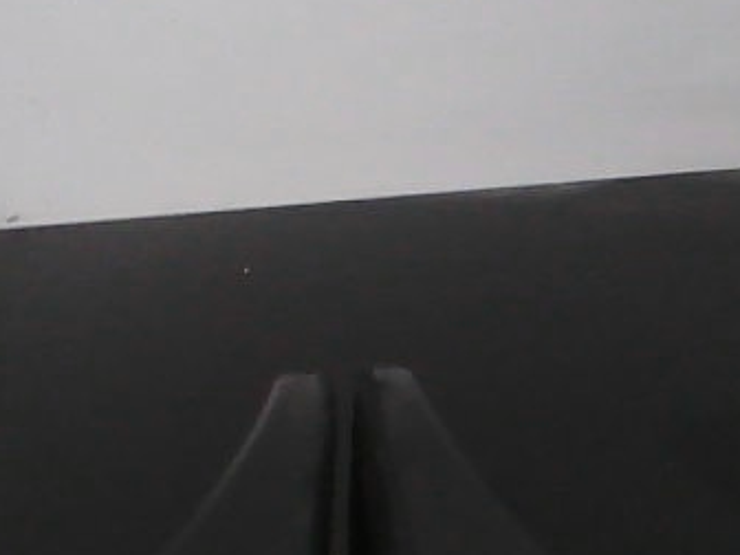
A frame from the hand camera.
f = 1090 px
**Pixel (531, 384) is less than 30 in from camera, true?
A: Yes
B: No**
A

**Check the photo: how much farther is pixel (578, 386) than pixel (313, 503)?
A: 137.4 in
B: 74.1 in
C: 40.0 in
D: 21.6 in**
D

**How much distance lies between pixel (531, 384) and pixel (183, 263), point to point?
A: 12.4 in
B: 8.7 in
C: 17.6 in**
A

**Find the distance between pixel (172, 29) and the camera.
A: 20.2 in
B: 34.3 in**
B

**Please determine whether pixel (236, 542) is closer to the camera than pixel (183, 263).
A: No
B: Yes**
B

